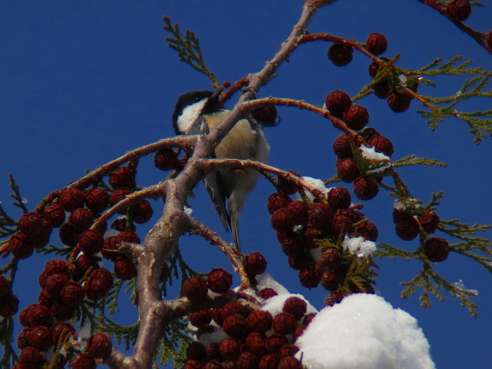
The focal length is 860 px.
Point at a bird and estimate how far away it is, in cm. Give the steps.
Pixel: (229, 147)
Opposite edges: (201, 89), (239, 250)
Apparent span = sqrt((239 - 201)^2 + (250 - 89)^2) = 165 px
Real span: about 9.0 cm
Depth = focal length * real span / apparent span = 860 * 9.0 / 165 = 46.9 cm
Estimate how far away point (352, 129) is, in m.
0.294
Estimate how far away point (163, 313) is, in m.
0.267
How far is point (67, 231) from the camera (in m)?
0.297
